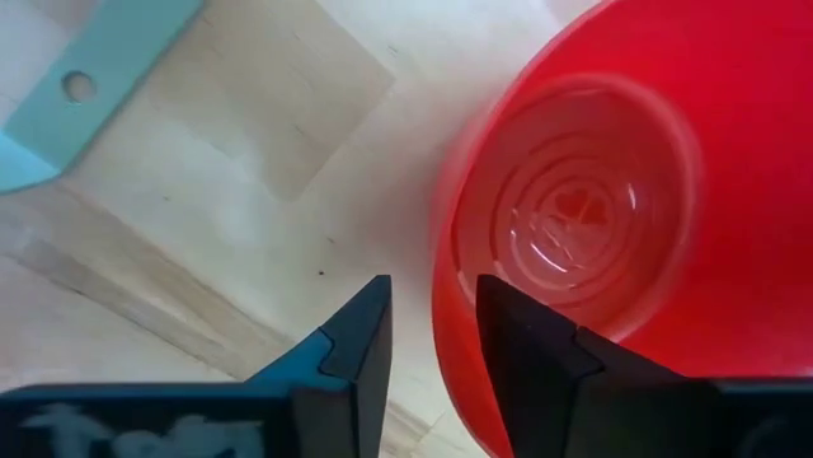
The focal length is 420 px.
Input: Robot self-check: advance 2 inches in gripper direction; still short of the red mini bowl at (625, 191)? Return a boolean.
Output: false
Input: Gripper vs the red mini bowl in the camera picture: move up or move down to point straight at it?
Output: up
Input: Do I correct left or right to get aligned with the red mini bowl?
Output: right
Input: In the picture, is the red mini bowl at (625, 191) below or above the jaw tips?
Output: above
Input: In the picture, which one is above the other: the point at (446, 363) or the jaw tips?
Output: the jaw tips
